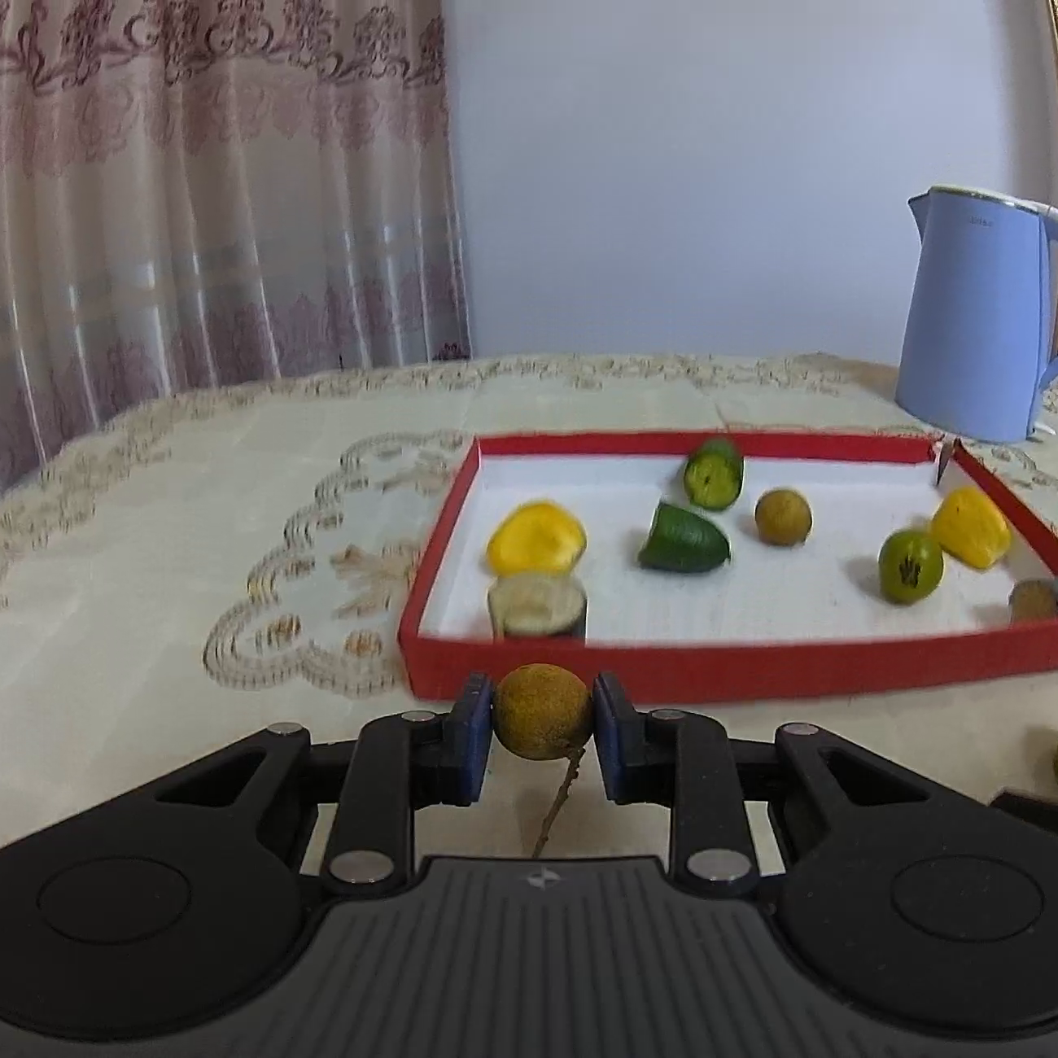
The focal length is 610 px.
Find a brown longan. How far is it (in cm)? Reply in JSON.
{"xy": [542, 710], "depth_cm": 13.0}
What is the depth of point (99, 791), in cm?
17.4
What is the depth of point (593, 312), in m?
1.253
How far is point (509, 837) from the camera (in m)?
0.172
